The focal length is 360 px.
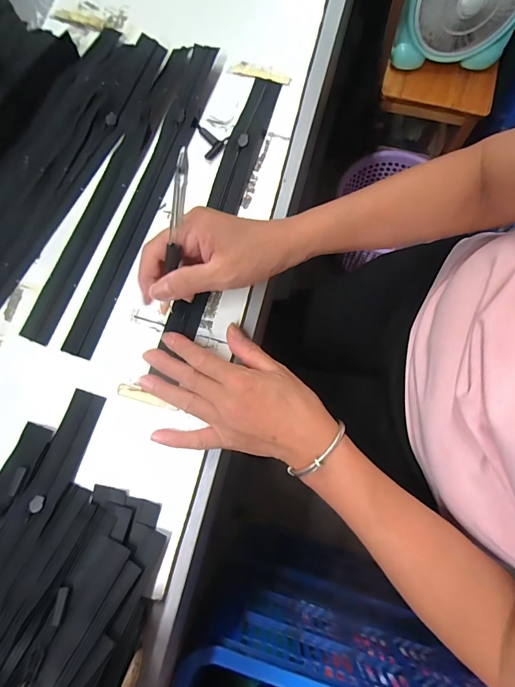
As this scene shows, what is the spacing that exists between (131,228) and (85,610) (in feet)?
1.083

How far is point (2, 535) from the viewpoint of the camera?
0.952 ft

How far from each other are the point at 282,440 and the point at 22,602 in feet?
0.751

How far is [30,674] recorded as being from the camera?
0.247 meters

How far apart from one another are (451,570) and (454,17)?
887mm

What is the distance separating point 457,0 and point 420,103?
0.157 metres

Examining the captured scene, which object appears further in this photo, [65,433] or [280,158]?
[280,158]

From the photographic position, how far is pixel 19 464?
315 millimetres

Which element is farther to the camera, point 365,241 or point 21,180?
point 21,180

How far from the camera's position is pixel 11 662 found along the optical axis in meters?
0.251

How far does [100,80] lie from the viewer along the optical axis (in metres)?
0.388

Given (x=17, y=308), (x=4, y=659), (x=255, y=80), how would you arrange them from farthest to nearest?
(x=255, y=80) → (x=17, y=308) → (x=4, y=659)

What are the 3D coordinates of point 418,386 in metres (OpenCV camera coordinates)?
(0.159, 0.042, 0.358)

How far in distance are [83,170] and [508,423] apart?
43.6cm

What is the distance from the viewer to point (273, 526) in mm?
909

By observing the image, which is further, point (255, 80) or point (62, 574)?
point (255, 80)

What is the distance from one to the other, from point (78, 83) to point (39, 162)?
102mm

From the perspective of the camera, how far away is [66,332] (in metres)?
0.349

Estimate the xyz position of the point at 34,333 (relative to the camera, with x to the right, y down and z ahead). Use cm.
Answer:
(-21.4, -1.0, 34.9)

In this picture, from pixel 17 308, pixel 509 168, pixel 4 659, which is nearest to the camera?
pixel 4 659

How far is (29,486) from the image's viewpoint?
0.308 m

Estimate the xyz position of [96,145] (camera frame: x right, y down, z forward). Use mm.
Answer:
(-167, -205, 379)

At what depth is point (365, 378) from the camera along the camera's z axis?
0.505m
